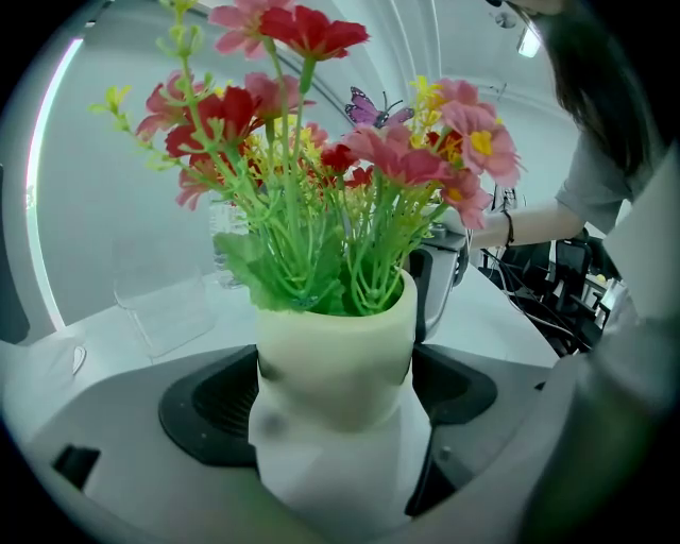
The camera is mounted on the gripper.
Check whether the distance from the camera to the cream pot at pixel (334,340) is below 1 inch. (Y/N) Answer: N
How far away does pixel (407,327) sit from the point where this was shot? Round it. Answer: 3 inches
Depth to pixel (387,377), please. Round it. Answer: 3 inches
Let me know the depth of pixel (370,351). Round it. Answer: 3 inches
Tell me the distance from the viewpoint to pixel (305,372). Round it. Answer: 3 inches
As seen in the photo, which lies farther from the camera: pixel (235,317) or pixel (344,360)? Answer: pixel (235,317)
